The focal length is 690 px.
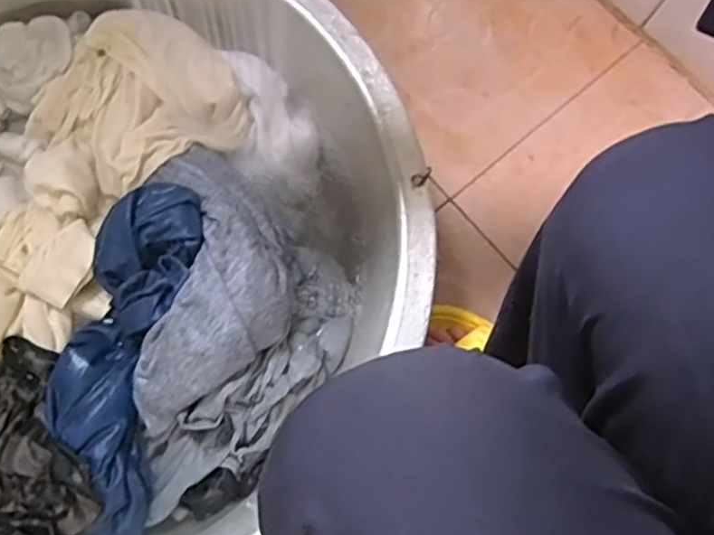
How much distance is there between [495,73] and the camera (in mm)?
813

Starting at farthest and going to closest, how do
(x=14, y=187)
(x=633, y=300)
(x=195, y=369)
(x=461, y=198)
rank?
(x=461, y=198) > (x=14, y=187) > (x=195, y=369) > (x=633, y=300)

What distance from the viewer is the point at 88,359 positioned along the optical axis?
587mm

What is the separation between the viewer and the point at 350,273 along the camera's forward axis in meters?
0.65

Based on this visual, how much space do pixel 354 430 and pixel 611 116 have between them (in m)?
0.67

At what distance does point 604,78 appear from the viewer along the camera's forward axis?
812mm

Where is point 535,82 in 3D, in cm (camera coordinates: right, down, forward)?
(20.5, -21.4, 80.9)

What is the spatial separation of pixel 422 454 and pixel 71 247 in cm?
47.4

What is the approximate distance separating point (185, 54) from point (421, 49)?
0.926 ft

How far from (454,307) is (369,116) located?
0.23 metres

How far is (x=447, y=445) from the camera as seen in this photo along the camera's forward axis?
0.23 metres

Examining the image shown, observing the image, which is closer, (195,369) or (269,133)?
(195,369)

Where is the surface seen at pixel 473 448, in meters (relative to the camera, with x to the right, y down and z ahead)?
(0.038, 0.060, 0.229)

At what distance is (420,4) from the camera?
32.42 inches

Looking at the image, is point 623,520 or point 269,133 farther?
point 269,133

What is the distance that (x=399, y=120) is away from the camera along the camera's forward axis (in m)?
0.60

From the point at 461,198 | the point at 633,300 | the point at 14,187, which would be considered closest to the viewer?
the point at 633,300

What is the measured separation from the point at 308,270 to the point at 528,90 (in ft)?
1.16

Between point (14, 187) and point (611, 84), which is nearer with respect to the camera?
point (14, 187)

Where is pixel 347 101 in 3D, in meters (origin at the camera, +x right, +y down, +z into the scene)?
(-0.010, -0.151, 0.626)

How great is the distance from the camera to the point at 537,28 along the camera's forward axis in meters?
0.83

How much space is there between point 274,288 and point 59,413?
21.4 centimetres

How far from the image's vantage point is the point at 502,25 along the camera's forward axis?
83.1 cm
